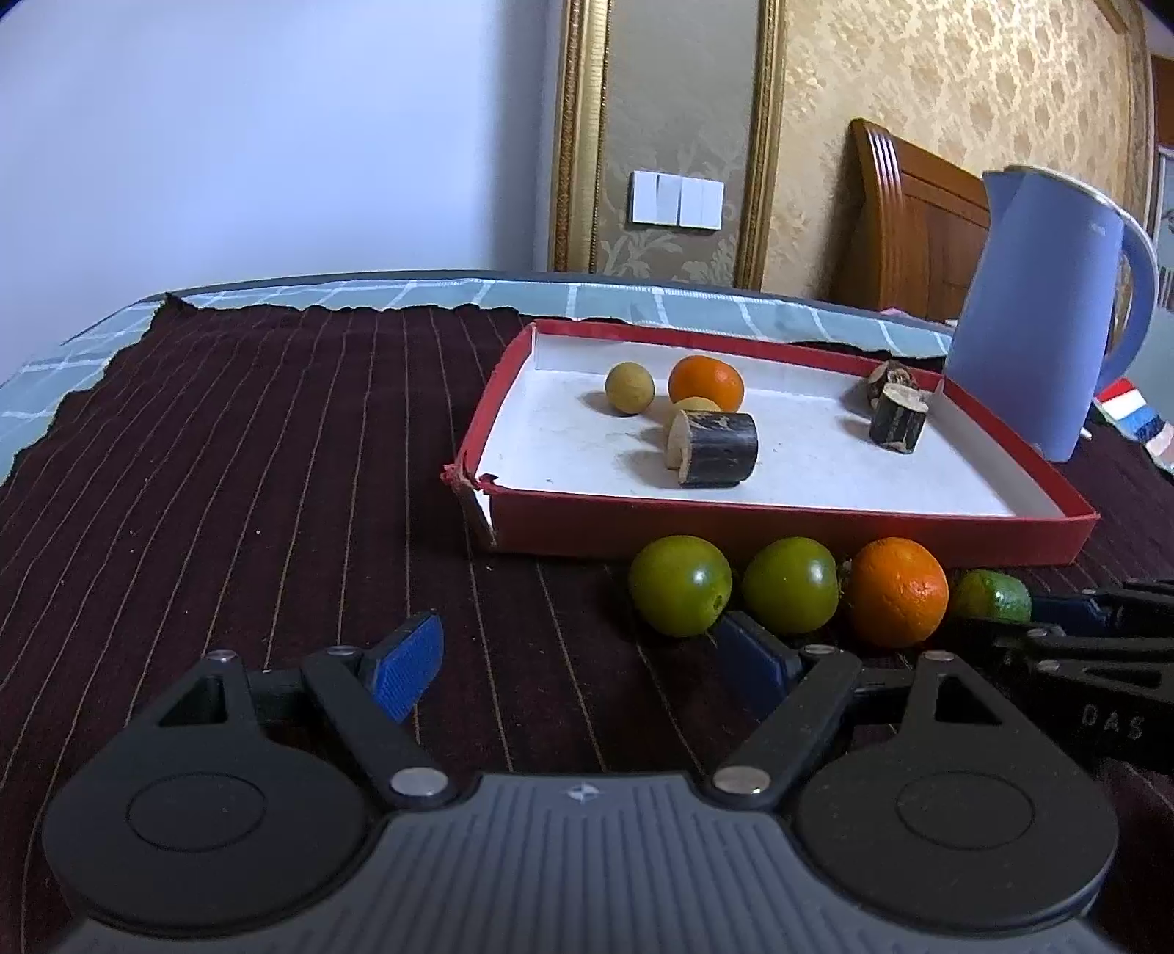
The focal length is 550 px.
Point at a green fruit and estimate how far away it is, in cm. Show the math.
Position in the image: (679, 581)
Endpoints: (645, 619), (716, 548)
Apparent size = sqrt((716 - 645)^2 + (619 - 548)^2) = 100 px
True size ≈ 3.3 cm
Depth = focal length * true size / apparent size = 550 * 3.3 / 100 = 18.1 cm
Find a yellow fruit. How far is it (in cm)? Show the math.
Position in the image: (629, 385)
Endpoints: (611, 369), (648, 406)
Apparent size = sqrt((648 - 611)^2 + (406 - 369)^2) = 52 px
True size ≈ 2.9 cm
Depth = focal length * true size / apparent size = 550 * 2.9 / 52 = 30.7 cm
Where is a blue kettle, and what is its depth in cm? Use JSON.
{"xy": [1037, 312], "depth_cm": 29.9}
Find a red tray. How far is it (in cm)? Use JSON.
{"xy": [552, 475], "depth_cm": 25.3}
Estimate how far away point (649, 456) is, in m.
0.275
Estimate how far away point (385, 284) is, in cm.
56.8
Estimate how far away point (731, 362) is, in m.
0.352
